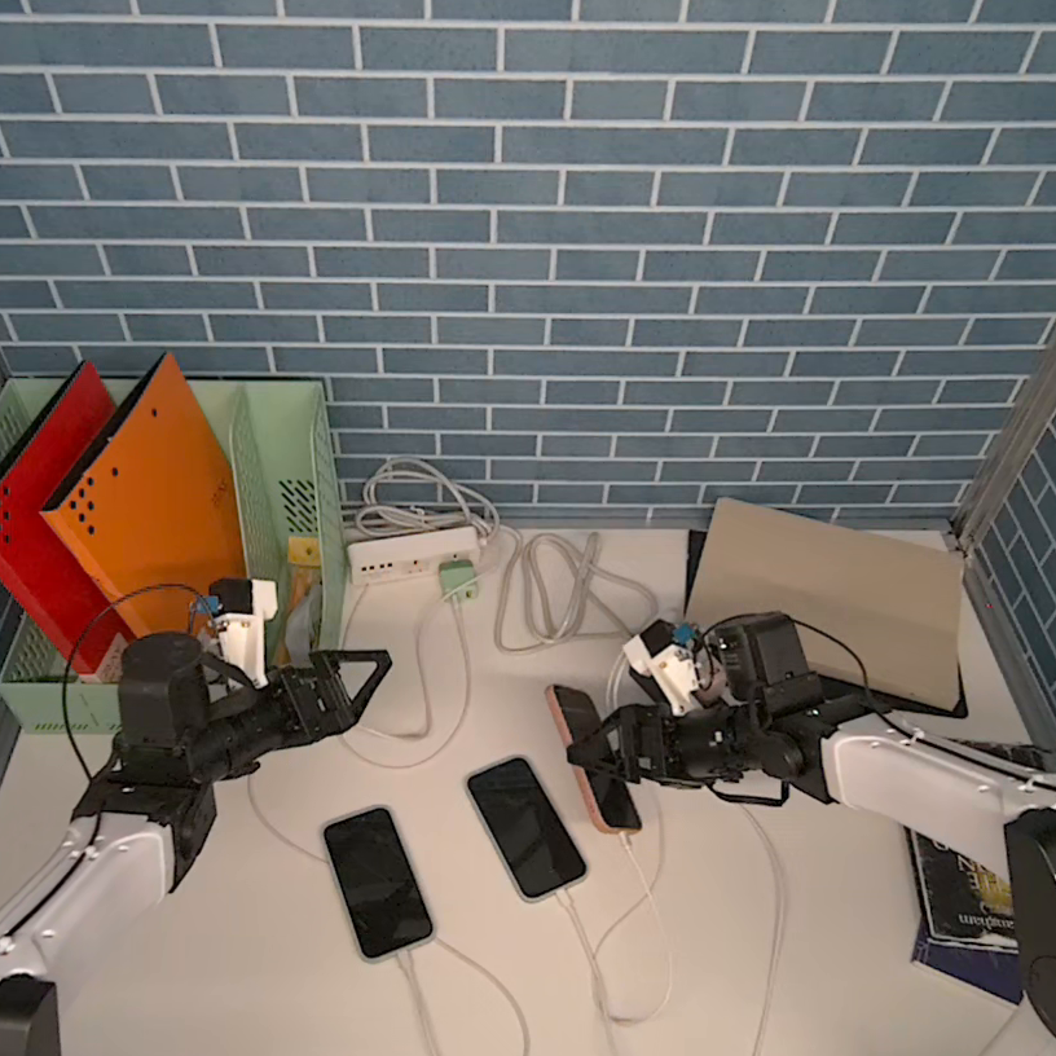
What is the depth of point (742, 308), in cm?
102.3
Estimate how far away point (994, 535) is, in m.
1.240
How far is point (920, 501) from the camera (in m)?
1.256
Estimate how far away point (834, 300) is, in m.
1.022
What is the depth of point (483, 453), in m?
1.192
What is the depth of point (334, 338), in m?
1.056
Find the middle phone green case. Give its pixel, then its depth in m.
(506, 793), 0.998 m
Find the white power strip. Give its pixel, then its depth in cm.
(407, 564), 114.8 cm
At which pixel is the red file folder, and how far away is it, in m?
(8, 519), 0.844 m
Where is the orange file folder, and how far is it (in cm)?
(148, 526), 98.9 cm
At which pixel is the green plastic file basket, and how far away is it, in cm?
(276, 441), 104.0 cm
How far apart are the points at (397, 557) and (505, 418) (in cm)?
21.1
